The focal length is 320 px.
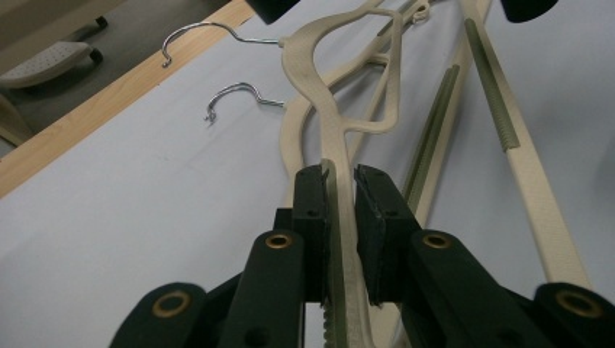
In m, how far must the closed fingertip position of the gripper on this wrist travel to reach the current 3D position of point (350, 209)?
0.020

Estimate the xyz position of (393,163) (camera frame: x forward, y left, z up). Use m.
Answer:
(0.229, -0.062, 0.008)

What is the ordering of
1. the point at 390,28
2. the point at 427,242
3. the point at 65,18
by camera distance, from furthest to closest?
the point at 65,18 → the point at 390,28 → the point at 427,242

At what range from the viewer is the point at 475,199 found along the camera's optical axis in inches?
7.98

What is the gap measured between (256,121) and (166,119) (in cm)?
9.4

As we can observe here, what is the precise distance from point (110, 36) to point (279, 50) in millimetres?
1831

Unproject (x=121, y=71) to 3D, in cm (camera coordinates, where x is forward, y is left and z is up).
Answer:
(149.7, 89.6, 49.0)

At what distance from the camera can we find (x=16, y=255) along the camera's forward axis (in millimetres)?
247

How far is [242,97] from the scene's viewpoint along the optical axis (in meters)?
0.299

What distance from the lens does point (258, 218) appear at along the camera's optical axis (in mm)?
225

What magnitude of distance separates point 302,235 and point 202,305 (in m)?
0.028

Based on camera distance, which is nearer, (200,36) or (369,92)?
(369,92)

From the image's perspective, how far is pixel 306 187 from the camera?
0.296ft

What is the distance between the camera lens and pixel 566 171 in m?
0.201

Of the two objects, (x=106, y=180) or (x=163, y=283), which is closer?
(x=163, y=283)

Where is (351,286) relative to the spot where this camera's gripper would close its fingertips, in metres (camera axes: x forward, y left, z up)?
(-0.030, -0.002, -0.023)

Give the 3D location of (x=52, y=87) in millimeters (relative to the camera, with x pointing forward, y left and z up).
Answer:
(1533, 1254, 424)

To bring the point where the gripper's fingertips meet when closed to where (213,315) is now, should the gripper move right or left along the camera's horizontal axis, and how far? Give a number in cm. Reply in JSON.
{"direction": "left", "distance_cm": 2.8}

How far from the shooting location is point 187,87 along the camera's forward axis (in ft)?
1.058

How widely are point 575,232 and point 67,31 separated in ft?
4.816

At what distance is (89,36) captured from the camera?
174.3 cm

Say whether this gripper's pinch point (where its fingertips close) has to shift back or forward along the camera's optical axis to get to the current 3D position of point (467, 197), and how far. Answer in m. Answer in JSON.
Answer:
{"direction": "forward", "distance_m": 0.091}

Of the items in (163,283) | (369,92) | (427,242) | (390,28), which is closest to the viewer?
(427,242)

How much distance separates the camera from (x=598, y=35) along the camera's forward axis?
258 mm

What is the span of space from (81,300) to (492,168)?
0.295m

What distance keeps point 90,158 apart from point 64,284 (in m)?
0.119
